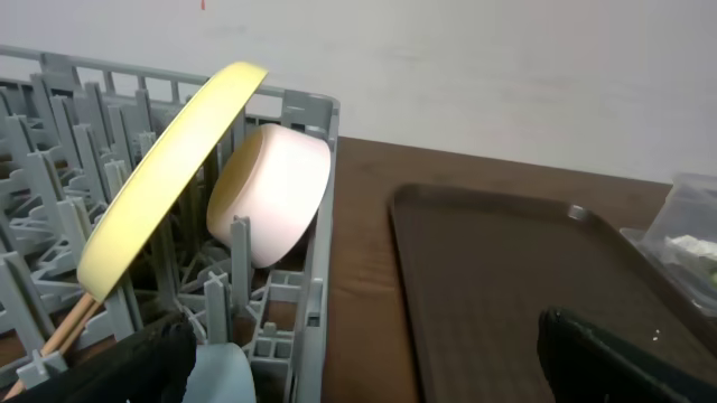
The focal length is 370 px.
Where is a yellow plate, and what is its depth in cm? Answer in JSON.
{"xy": [170, 163], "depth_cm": 17.5}
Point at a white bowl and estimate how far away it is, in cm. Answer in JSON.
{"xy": [270, 186], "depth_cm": 25.9}
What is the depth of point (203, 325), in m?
0.26
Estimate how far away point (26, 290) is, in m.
0.20
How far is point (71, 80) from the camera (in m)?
0.44
